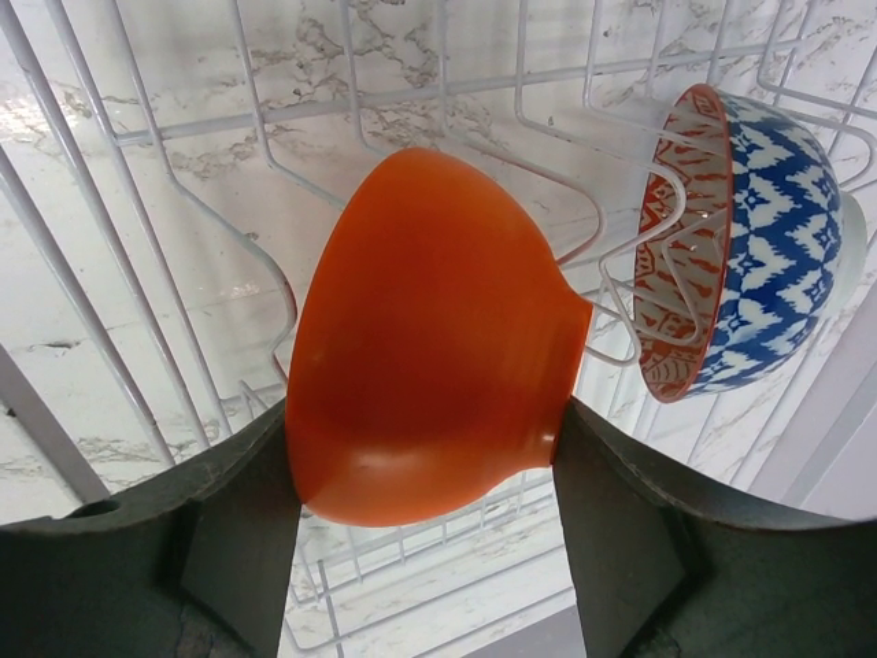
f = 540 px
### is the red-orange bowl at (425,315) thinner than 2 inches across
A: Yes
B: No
B

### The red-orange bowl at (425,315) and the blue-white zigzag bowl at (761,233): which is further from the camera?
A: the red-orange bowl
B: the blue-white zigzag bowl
B

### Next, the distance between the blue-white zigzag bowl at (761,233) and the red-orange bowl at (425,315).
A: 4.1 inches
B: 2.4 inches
A

